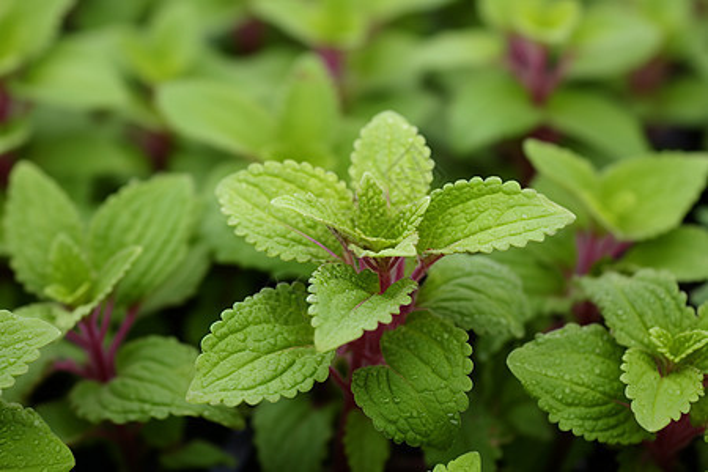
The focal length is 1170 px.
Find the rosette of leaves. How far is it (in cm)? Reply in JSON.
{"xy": [364, 282], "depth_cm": 35.0}
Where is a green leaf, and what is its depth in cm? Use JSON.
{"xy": [148, 387], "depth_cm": 38.4}
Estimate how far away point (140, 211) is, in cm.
41.7
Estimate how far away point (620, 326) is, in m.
0.366
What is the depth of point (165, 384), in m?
0.383
